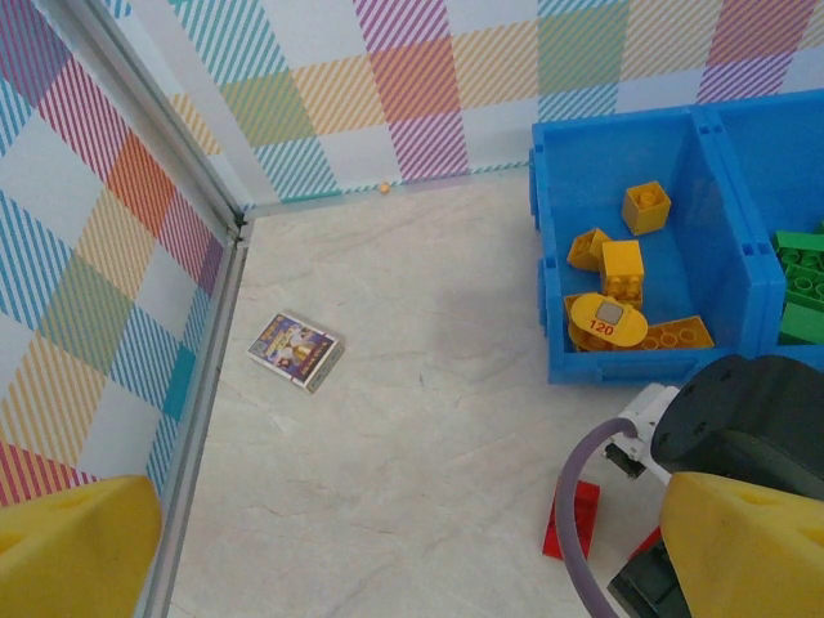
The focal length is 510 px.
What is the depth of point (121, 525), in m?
0.082
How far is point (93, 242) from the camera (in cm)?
48.6
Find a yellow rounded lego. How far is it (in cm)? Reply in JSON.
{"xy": [610, 321], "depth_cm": 42.1}
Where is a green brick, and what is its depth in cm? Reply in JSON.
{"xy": [802, 322], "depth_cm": 40.8}
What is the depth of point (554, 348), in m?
0.403
